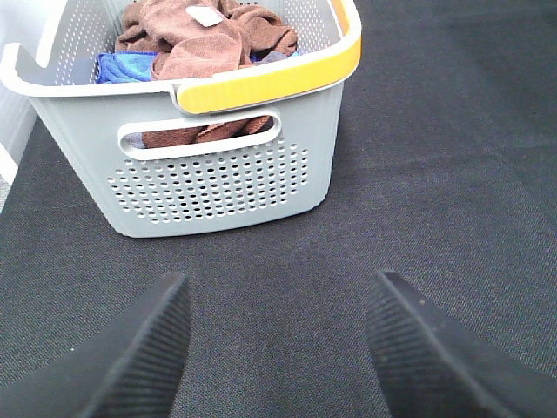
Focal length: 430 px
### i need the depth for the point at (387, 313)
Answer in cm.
Looks like 10.8 cm.

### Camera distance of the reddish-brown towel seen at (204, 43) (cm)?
Looks like 47.4 cm.

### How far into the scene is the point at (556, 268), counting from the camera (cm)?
Somewhere near 39.4 cm.

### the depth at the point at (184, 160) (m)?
Approximately 0.344 m.

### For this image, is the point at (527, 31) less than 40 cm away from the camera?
No

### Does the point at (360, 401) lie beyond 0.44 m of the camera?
No

